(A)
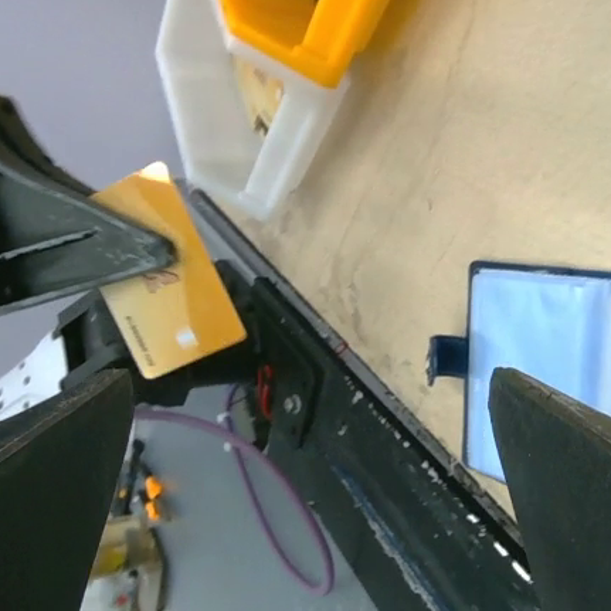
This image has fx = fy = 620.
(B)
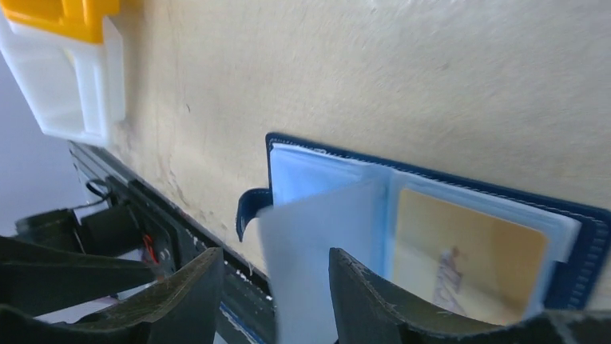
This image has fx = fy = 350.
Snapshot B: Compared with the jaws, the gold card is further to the right in the image.
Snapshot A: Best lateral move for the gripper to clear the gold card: right.
